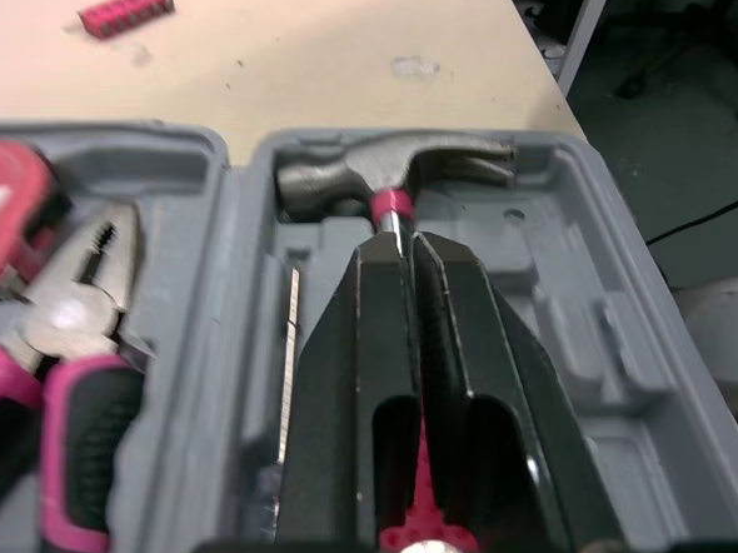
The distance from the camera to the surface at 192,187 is 16.6 cm.
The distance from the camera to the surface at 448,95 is 23.2 cm.
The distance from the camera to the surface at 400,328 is 6.5 cm.
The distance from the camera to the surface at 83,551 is 9.1 cm.
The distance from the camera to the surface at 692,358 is 11.5 cm.
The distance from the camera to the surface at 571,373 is 11.7 cm.
